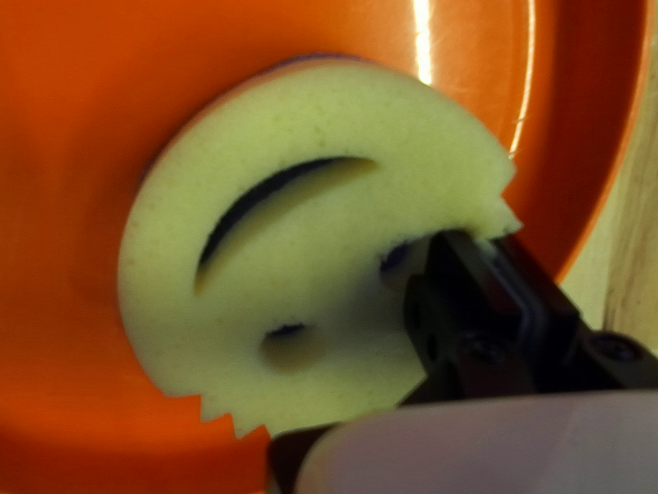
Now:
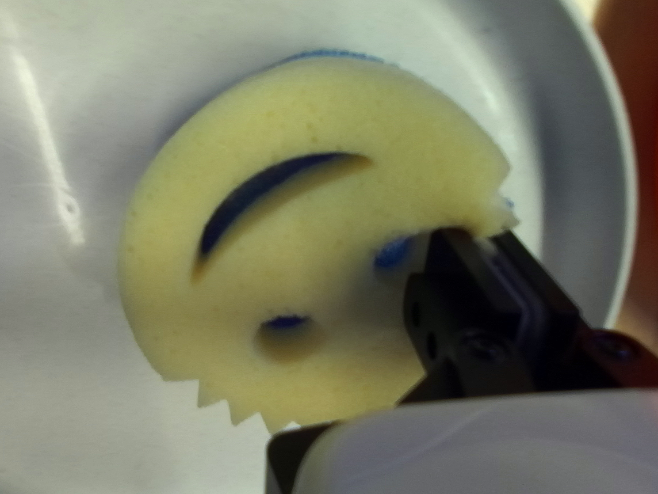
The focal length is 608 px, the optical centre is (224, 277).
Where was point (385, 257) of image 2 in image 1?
moved
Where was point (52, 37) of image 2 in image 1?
out of view
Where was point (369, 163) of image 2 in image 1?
moved
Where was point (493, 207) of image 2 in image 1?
moved
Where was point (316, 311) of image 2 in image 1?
moved
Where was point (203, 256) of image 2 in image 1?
moved
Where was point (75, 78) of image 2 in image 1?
out of view
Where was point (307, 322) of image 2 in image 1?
moved
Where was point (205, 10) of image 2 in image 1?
out of view
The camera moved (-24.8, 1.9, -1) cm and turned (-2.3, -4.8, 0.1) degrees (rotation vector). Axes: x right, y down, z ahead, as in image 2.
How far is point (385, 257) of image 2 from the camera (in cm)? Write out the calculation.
In image 1: it moved, so can't triangulate
Depth by eye ≈ 15.2 cm
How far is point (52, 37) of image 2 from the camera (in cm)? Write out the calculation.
In image 1: out of view, so can't triangulate
Depth by eye ≈ 16.0 cm
